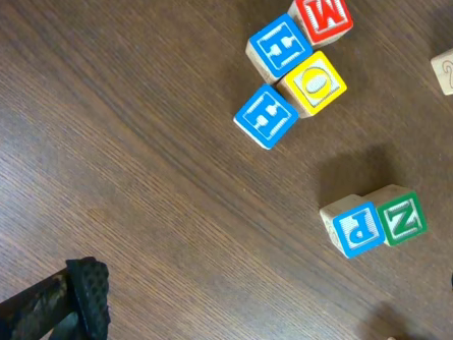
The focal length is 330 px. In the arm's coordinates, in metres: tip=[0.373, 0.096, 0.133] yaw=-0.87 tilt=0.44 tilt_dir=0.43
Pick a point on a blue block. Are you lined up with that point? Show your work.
Blue block: at (358, 228)
Going straight down, the gripper lands at: (243, 198)
Offset right in the picture ≈ 0.074 m
Offset up in the picture ≈ -0.016 m
Picture right, in the arm's axes = (cos(yaw), sin(yaw)) = (cos(-0.87), sin(-0.87)) = (0.645, -0.764)
Picture up, in the arm's axes = (-sin(yaw), cos(yaw)) = (0.764, 0.645)
Move = offset right × picture right + offset up × picture up = 0.074 × (0.645, -0.764) + (-0.016) × (0.764, 0.645) = (0.036, -0.067) m
Target = tip + move = (0.373, 0.096) + (0.036, -0.067) = (0.409, 0.029) m
Distance to move = √(0.036² + (-0.067)²) = 0.076 m
Lined up (within 0.02 m)? 0.076 ≥ 0.02, so no
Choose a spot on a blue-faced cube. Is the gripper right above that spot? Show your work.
Blue-faced cube: at (266, 117)
Going straight down, the gripper lands at: (243, 198)
Offset right in the picture ≈ 0.012 m
Offset up in the picture ≈ 0.055 m
Picture right, in the arm's axes = (cos(yaw), sin(yaw)) = (cos(-0.87), sin(-0.87)) = (0.645, -0.764)
Picture up, in the arm's axes = (-sin(yaw), cos(yaw)) = (0.764, 0.645)
Move = offset right × picture right + offset up × picture up = 0.012 × (0.645, -0.764) + 0.055 × (0.764, 0.645) = (0.050, 0.026) m
Target = tip + move = (0.373, 0.096) + (0.050, 0.026) = (0.423, 0.122) m
Distance to move = √(0.050² + 0.026²) = 0.056 m
Lined up (within 0.02 m)? 0.056 ≥ 0.02, so no
